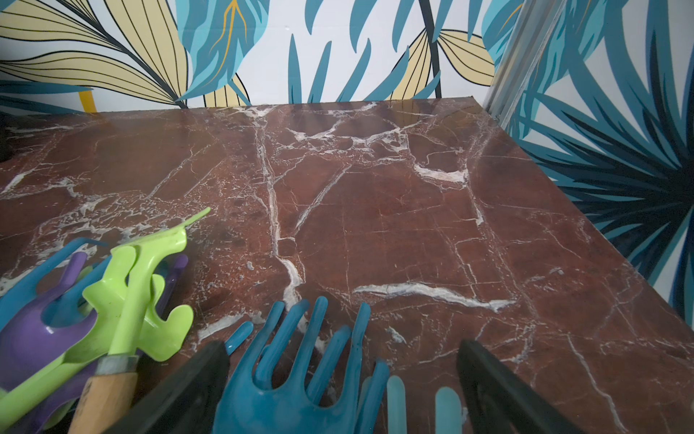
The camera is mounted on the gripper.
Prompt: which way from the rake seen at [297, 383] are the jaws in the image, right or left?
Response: right

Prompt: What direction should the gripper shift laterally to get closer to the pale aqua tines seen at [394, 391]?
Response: right

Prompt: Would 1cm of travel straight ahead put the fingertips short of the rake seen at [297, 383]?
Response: yes

